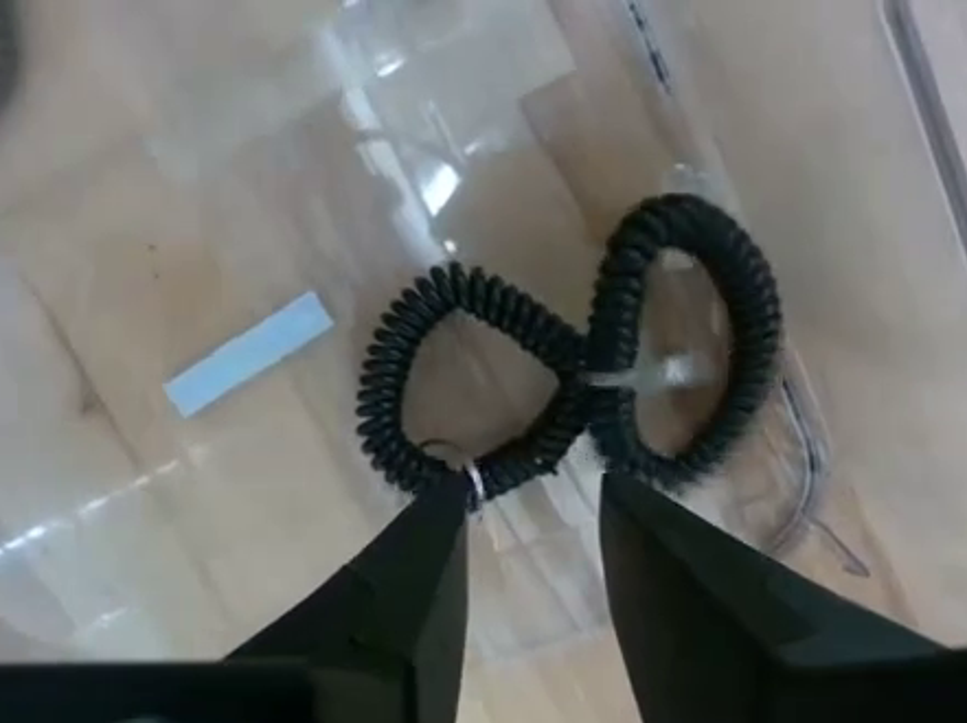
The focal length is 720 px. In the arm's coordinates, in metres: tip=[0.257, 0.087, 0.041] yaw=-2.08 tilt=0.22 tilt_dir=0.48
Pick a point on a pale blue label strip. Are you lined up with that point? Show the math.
Pale blue label strip: at (248, 353)
Where the gripper would land: (565, 437)
Error right in the image ≈ -0.073 m
Error up in the image ≈ 0.013 m
Image right, in the arm's axes = (cos(yaw), sin(yaw)) = (cos(-2.08), sin(-2.08)) = (-0.487, -0.873)
Image up, in the arm's axes = (-sin(yaw), cos(yaw)) = (0.873, -0.487)
Move = error right · image right + error up · image up = -0.073 · (-0.487, -0.873) + 0.013 · (0.873, -0.487) = (0.047, 0.057) m
New position = tip + move = (0.257, 0.087) + (0.047, 0.057) = (0.304, 0.144) m
Length of the move = √(0.047² + 0.057²) = 0.074 m
Lined up (within 0.02 m)? 0.074 ≥ 0.02, so no
